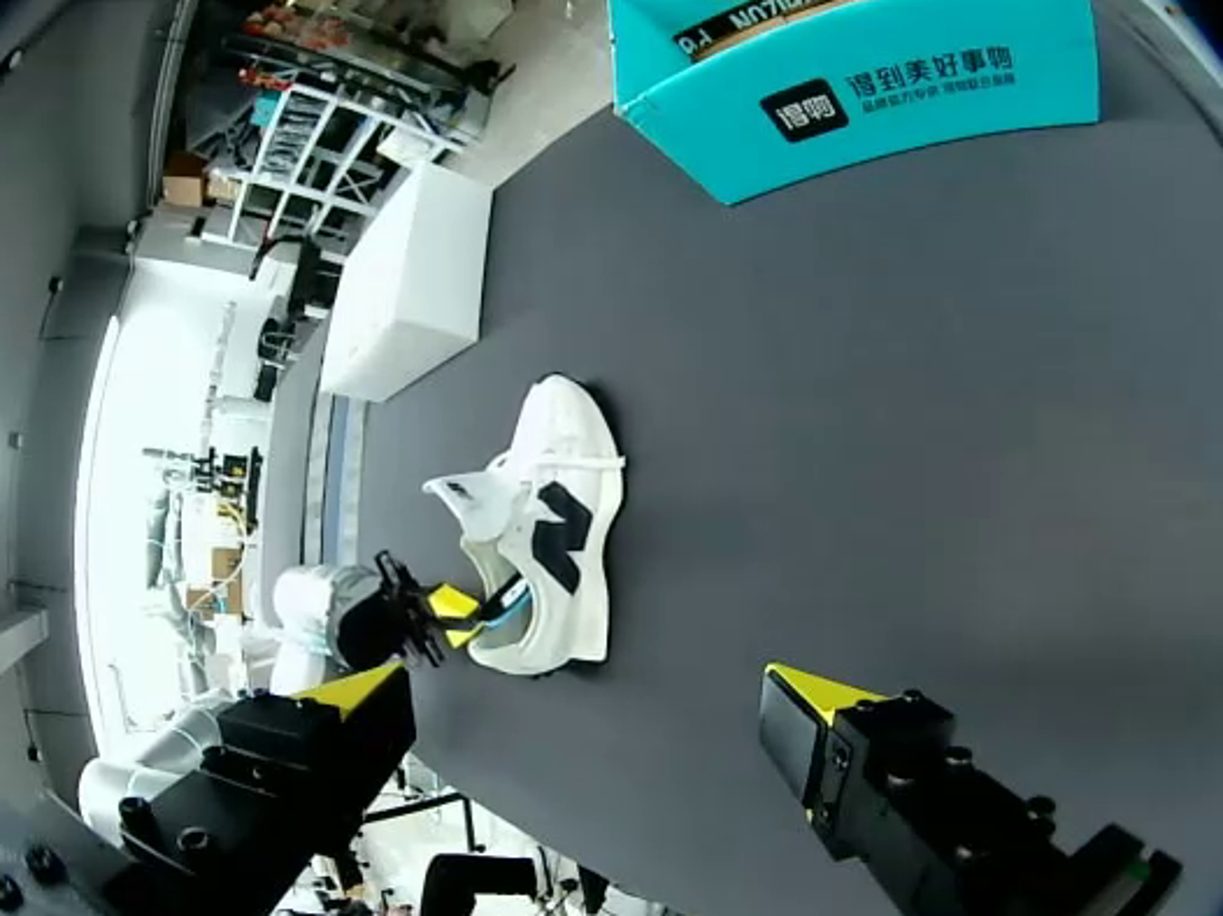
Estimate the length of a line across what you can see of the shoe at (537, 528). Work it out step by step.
Real span: about 14.9 cm
Endpoints: (464, 549), (619, 506)
Apparent span = sqrt((619 - 464)^2 + (549 - 506)^2) = 161 px
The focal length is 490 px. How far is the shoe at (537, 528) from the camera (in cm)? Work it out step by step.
Depth = focal length * real span / apparent span = 490 * 14.9 / 161 = 45.3 cm
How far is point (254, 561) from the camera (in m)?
3.620
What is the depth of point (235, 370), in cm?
369.6
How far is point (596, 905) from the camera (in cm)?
85.9
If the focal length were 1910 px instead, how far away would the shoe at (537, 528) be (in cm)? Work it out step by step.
Depth = focal length * real span / apparent span = 1910 * 14.9 / 161 = 176.8 cm
